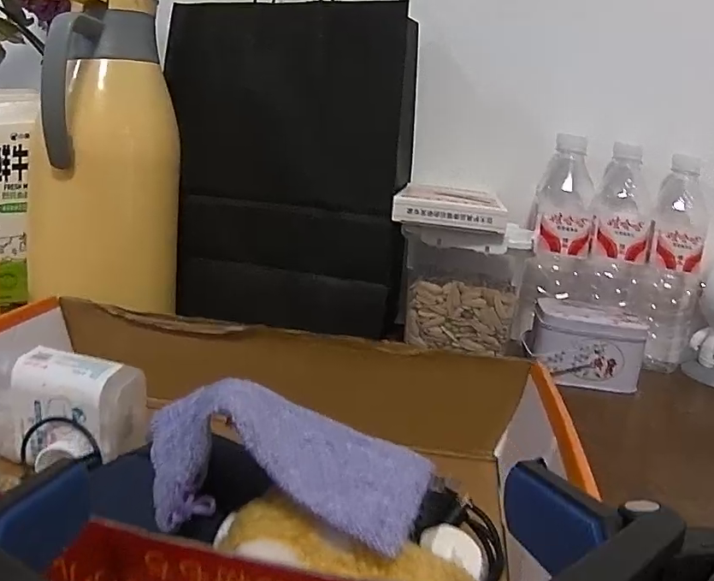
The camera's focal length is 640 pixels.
Q1. How far is the small tin @ (590, 352) beyond the purple cloth @ (298, 451) as seen from the camera? Round it.
A1. 0.31 m

Q2. Between pixel (391, 521) and pixel (111, 2), how much farther out is the latter? Round it.
A2. 0.26 m

Q3. In this picture, how far from the camera is the yellow plush @ (342, 553)? Round it.
A3. 0.20 m

Q4. Need to know the nearer one: pixel (398, 43) or pixel (591, 103).
A4. pixel (398, 43)

Q5. How much distance lies between the purple cloth @ (298, 451) and the yellow plush @ (342, 553), point to point? Round it.
A5. 0.05 m

Q6. Depth to pixel (584, 395), please. Round it.
A6. 0.53 m

Q7. How far does the camera sit from pixel (520, 217)? Round it.
A7. 0.67 m

